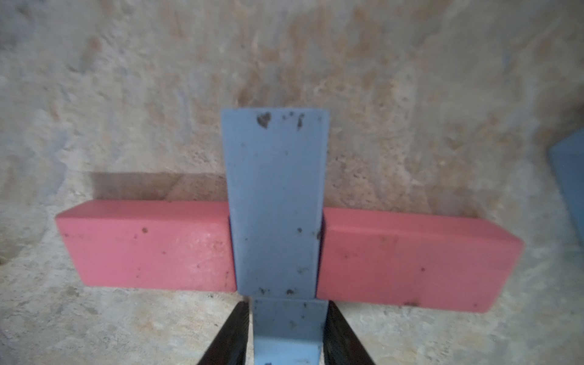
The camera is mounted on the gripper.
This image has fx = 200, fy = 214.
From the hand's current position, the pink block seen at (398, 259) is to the right.
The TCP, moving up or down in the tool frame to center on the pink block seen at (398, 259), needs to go 1.6 inches up.
